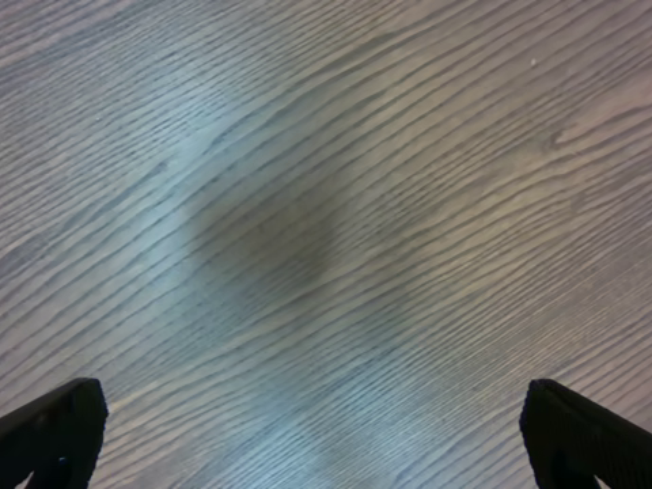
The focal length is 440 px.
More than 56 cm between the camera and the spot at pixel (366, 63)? No.
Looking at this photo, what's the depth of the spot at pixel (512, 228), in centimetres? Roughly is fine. About 33 cm.
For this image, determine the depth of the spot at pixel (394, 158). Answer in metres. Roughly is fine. The depth is 0.30 m.
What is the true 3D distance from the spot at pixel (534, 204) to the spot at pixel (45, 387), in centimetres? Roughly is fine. approx 36 cm
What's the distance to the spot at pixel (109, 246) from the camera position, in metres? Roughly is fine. The camera is 0.27 m from the spot at pixel (109, 246).
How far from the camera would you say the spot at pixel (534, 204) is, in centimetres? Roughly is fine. The camera is 33 cm from the spot at pixel (534, 204).
